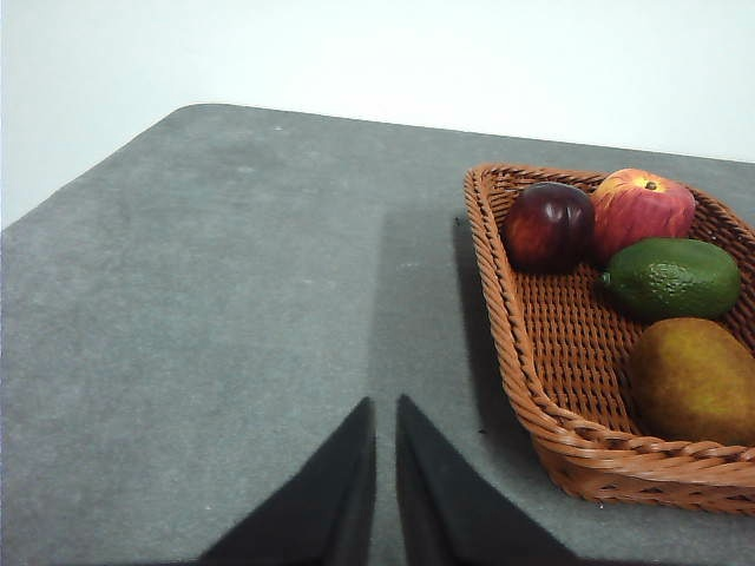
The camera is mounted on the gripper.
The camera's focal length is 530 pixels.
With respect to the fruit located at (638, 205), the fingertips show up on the left side of the frame.
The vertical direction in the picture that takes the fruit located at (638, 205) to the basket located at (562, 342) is down.
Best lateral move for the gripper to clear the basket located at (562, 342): left.
